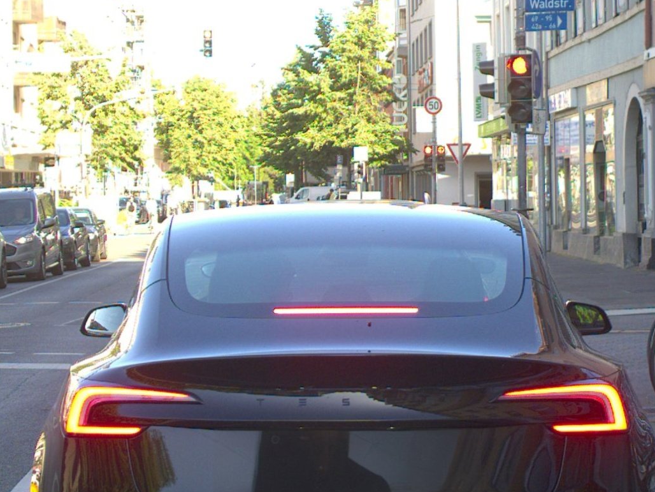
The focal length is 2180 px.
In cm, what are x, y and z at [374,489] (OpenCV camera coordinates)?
(12, 63, 574)

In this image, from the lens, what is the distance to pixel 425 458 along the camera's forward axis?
574 cm

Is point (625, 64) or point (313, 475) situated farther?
point (625, 64)

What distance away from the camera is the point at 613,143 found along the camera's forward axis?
2130 inches

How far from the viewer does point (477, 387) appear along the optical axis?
5.80 m

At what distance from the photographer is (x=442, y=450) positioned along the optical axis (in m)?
5.73

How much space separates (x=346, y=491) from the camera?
18.7 ft

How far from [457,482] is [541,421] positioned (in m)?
0.28

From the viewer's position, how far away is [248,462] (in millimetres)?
5745

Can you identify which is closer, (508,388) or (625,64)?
(508,388)

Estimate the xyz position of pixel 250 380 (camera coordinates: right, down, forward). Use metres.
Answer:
(-0.20, 0.35, 5.71)

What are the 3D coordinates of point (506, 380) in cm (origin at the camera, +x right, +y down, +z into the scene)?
(47, 35, 574)

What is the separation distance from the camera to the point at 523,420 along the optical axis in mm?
5729

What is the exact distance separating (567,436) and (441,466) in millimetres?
345

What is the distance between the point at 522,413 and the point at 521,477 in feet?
0.55

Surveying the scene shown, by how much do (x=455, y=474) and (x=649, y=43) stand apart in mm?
37093

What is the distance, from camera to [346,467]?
5738mm

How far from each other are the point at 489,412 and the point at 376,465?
1.08ft

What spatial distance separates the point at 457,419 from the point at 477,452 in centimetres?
17

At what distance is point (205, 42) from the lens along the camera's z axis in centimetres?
6458
